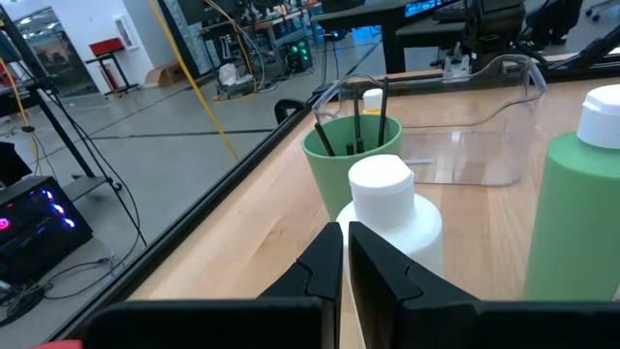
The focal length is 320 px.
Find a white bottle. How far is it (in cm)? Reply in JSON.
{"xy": [394, 211], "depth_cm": 13.2}
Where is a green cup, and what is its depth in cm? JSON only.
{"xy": [330, 168], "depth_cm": 25.1}
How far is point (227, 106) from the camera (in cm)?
416.6
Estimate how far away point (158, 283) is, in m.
0.344
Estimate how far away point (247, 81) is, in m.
4.454
